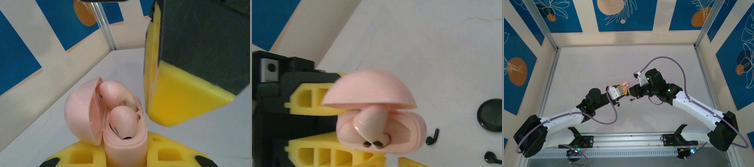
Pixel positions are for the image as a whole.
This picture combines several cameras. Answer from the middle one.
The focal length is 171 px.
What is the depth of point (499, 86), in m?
0.26
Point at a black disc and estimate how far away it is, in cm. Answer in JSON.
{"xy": [497, 115], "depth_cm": 23.8}
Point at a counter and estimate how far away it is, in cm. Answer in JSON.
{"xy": [460, 52], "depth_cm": 31.8}
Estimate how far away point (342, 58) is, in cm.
52.9
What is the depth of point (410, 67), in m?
0.37
